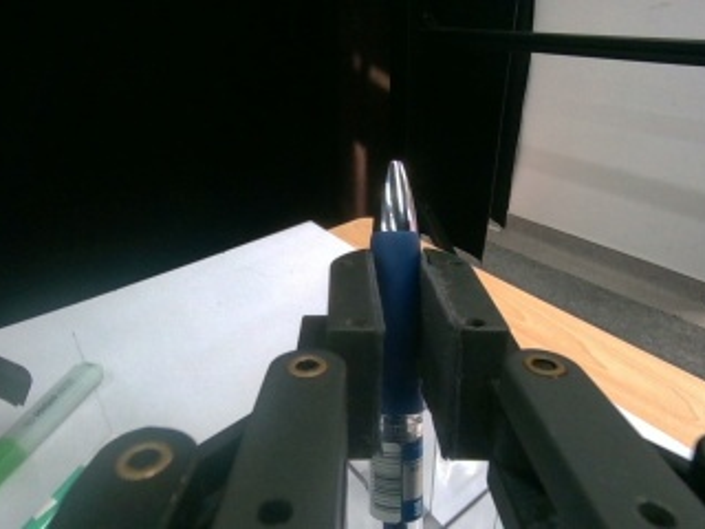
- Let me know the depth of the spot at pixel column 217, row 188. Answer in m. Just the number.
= 1.30
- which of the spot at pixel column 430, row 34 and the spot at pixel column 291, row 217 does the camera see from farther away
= spot at pixel column 291, row 217
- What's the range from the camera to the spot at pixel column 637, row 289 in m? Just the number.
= 1.56
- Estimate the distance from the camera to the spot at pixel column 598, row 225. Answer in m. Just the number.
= 1.66
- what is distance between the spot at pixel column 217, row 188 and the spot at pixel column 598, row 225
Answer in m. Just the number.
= 1.28
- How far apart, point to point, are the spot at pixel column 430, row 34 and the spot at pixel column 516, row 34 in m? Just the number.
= 0.28
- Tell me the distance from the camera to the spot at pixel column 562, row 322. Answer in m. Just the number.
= 0.46
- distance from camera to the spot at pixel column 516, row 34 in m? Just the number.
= 1.04
